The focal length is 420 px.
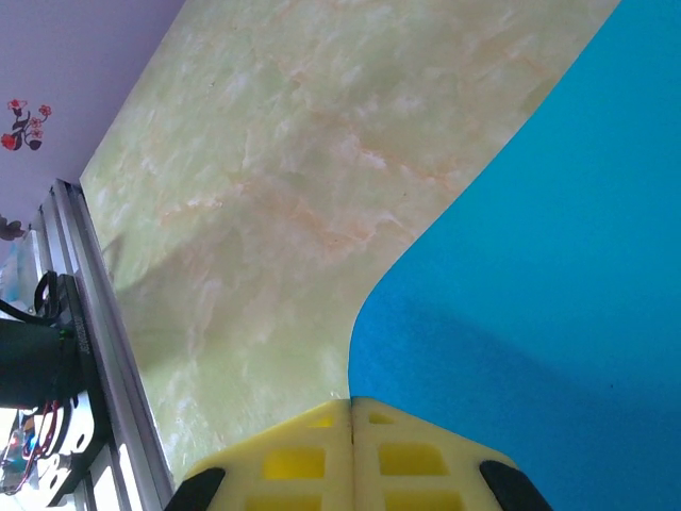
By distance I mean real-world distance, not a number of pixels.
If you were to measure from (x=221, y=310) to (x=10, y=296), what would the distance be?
0.431 metres

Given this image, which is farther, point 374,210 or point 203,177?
point 203,177

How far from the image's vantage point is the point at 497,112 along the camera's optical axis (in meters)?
0.165

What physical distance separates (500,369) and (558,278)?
0.033 metres

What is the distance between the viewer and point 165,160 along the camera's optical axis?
349 mm

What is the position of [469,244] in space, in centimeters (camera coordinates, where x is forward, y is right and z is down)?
(15.0, 4.6, -0.4)

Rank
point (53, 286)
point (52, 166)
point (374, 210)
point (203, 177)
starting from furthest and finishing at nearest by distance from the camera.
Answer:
point (52, 166)
point (53, 286)
point (203, 177)
point (374, 210)

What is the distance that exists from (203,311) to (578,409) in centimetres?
19.7

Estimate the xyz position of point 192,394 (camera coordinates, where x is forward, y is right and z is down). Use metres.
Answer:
(0.225, -0.083, 0.076)

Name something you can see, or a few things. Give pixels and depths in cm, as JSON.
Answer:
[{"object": "paper", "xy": [553, 234], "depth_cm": 13.3}, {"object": "aluminium rail", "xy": [114, 351], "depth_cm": 29.8}]

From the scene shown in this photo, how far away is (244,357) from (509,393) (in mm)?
132

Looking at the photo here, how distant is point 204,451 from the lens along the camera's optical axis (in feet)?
0.671

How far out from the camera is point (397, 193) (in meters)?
0.183

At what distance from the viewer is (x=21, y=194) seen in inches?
20.80

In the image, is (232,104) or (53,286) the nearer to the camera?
(232,104)

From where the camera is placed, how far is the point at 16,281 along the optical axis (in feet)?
1.642

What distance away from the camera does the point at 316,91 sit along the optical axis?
9.66 inches

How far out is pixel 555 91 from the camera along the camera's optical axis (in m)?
0.149
